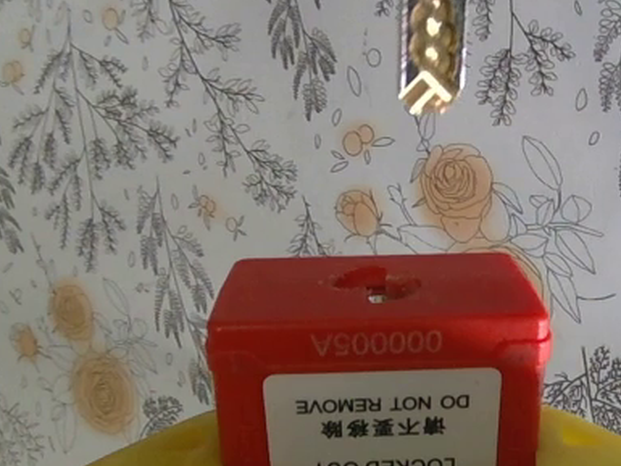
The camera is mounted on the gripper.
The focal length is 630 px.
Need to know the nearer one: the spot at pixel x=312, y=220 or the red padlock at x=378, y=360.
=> The red padlock at x=378, y=360 is the nearer one.
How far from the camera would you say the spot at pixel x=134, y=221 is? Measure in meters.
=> It's about 0.290m away.
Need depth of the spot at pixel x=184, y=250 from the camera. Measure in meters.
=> Estimated at 0.279m.
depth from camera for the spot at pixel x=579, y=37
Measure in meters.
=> The depth is 0.192m.
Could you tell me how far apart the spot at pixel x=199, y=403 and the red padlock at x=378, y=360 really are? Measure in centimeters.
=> About 23.2cm.
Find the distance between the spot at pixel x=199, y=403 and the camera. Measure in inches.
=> That's 11.2in.
